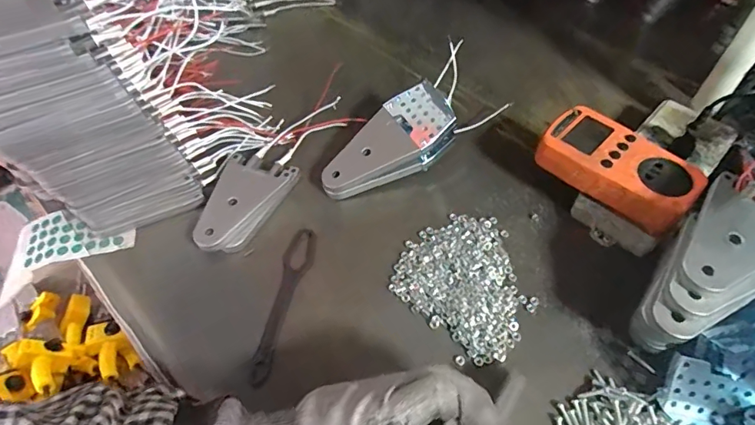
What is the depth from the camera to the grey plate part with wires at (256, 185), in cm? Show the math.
Edge pixels: (338, 96), (219, 250)
Real size across the view: about 19.2 cm
Apparent size = sqrt((338 - 219)^2 + (250 - 96)^2) = 195 px
Focal length: about 470 px
Distance from the camera = focal length * real size / apparent size = 470 * 19.2 / 195 = 46.3 cm
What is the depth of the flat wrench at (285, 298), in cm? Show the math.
Edge pixels: (310, 229), (250, 383)
Real size across the view: about 14.0 cm
Apparent size = sqrt((310 - 250)^2 + (383 - 229)^2) = 165 px
Distance from the camera = focal length * real size / apparent size = 470 * 14.0 / 165 = 39.9 cm
